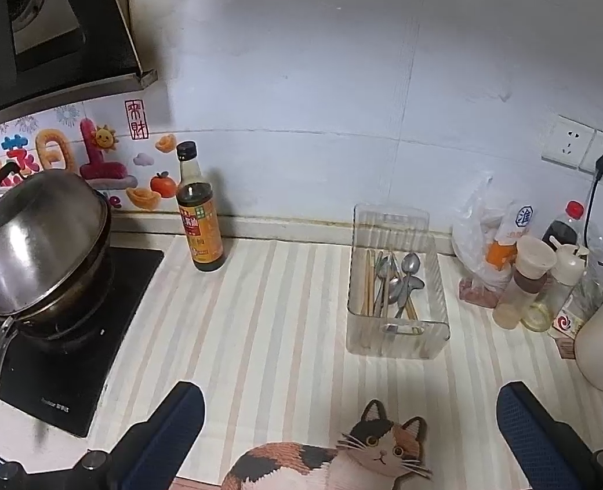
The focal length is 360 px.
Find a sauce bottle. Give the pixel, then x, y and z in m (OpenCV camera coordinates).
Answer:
(199, 223), at (-0.168, -0.037, 0.572)

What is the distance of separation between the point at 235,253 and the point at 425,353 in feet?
1.295

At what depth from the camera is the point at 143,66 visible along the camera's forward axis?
0.499 metres

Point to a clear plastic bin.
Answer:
(396,288)

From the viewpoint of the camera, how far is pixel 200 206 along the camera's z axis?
554 mm

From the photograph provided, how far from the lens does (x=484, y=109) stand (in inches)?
18.77

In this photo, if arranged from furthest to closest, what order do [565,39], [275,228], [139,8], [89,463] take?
[275,228], [139,8], [565,39], [89,463]

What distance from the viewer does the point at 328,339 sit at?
534mm

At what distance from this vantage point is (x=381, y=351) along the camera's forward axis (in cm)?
49.8

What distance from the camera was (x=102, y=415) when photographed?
1.411ft

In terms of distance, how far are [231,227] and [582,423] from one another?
740 millimetres

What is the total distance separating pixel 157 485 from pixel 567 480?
102 mm

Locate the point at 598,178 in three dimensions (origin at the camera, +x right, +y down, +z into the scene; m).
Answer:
(0.540, -0.141, 0.482)

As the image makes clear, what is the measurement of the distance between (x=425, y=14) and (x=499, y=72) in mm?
143

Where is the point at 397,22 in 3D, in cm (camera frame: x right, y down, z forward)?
(12.2, -31.6, 41.6)

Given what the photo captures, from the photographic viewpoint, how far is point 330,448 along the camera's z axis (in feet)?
1.327

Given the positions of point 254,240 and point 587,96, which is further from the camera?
point 254,240

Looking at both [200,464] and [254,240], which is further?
[254,240]

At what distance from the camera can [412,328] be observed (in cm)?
44.2

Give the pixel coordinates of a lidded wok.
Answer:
[39,258]
